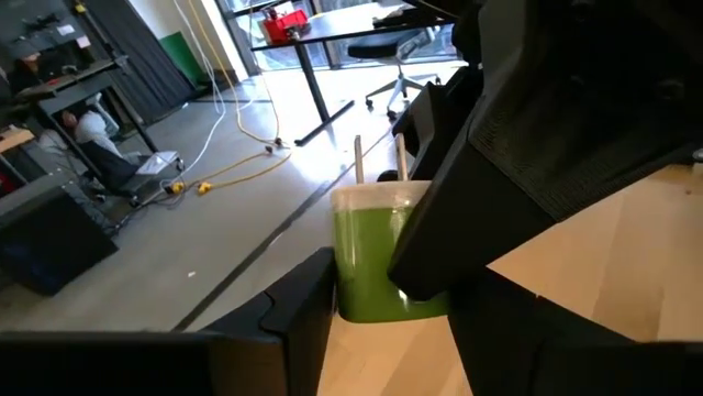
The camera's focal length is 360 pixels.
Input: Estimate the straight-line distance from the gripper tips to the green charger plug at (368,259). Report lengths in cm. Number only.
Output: 2.1
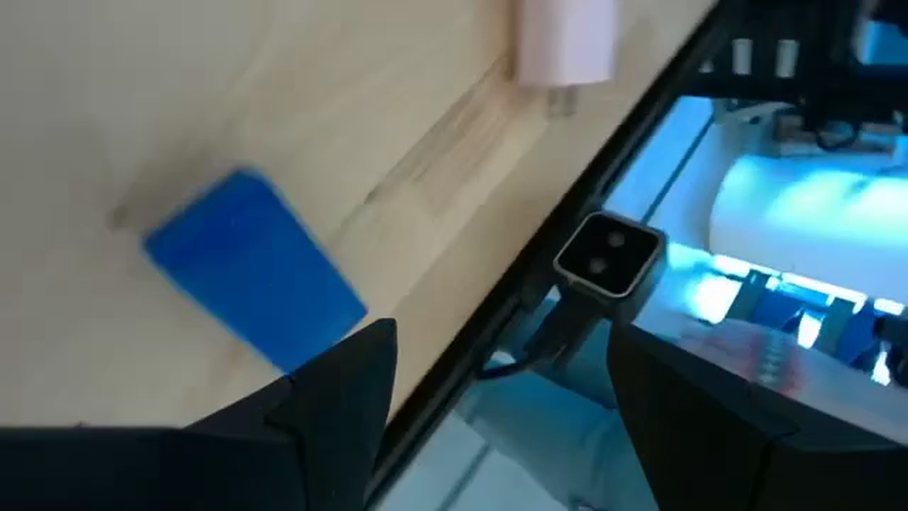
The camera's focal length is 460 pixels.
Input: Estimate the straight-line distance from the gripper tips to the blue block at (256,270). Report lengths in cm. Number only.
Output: 7.2
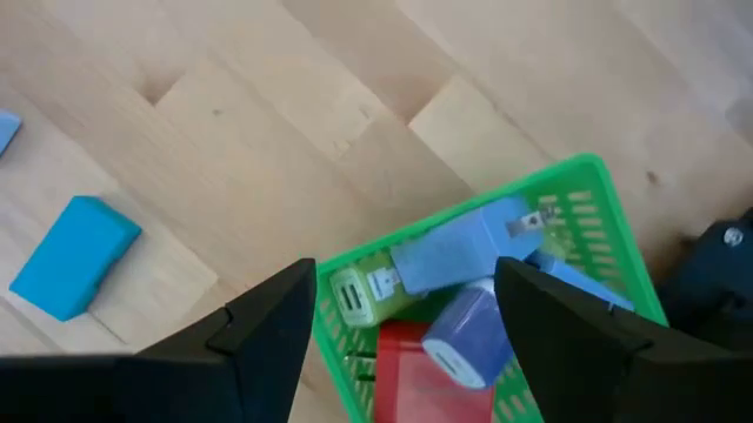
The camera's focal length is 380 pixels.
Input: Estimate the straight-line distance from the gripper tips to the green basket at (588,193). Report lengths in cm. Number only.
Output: 12.2
